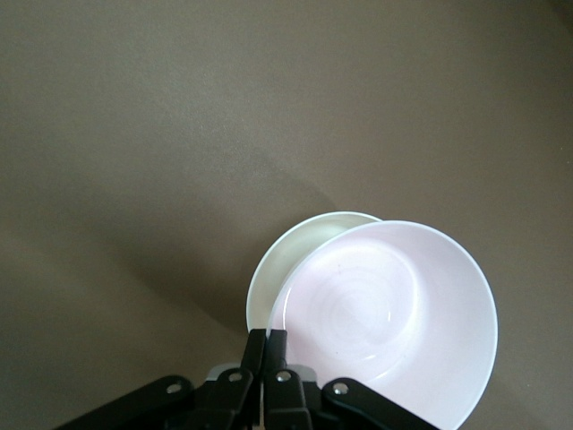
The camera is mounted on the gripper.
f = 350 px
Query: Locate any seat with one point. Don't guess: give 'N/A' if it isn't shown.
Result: N/A
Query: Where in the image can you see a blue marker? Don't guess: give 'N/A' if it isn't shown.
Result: N/A
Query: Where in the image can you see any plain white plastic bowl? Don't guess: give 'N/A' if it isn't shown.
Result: x=300, y=245
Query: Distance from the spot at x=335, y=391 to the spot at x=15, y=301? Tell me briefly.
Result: Close to 21.7 cm.
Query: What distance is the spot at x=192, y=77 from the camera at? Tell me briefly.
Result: Approximately 22.7 cm.
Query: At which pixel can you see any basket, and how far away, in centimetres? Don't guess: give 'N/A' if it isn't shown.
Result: N/A
